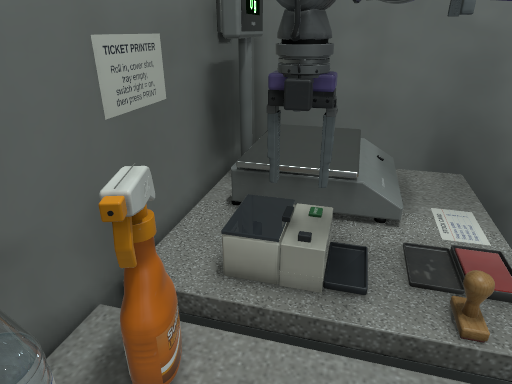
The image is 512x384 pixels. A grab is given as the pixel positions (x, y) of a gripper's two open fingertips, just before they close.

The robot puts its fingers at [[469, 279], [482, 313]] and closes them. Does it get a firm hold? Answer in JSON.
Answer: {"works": true}

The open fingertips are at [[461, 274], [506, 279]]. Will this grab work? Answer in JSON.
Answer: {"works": false, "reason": "misses"}

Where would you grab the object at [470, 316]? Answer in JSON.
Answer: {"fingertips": [[450, 290], [498, 296]]}

